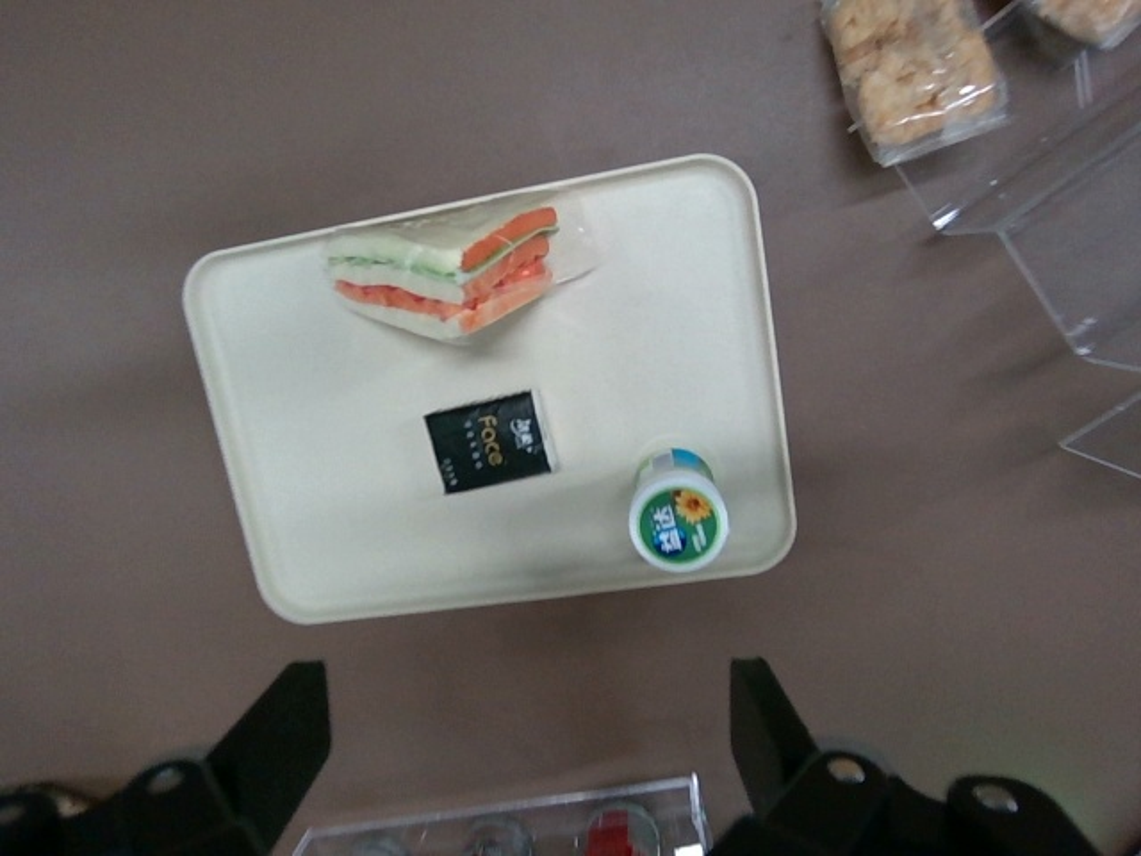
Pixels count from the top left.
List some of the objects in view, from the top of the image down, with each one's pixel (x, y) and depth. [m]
clear plastic container: [1059, 184], 0.394 m
wrapped sandwich: [451, 273], 0.340 m
white rectangular tray: [318, 407], 0.471 m
black packet: [487, 443], 0.433 m

